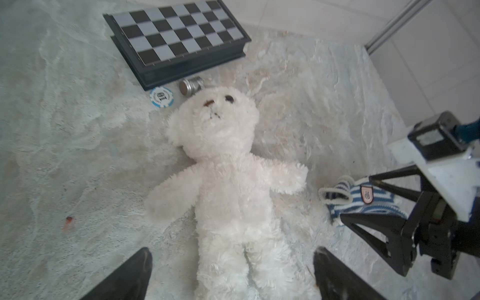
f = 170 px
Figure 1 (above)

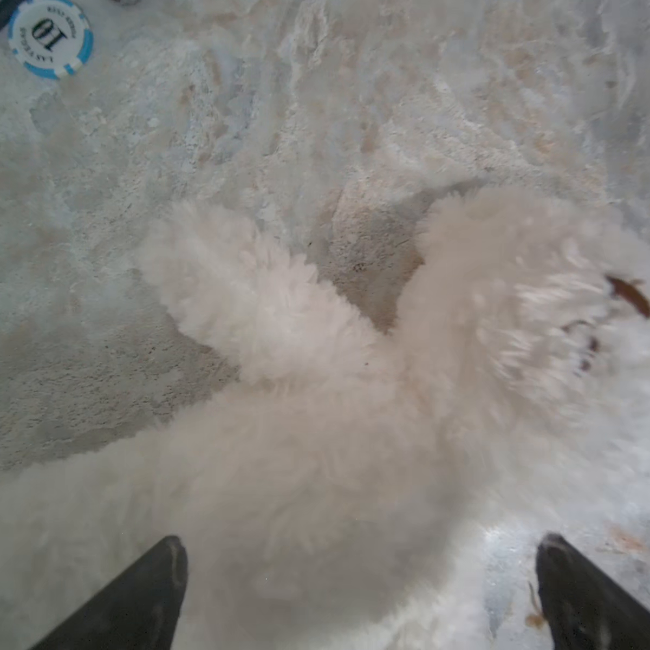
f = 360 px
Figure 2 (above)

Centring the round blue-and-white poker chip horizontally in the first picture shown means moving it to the right.
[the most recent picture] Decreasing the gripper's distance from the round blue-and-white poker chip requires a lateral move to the left.
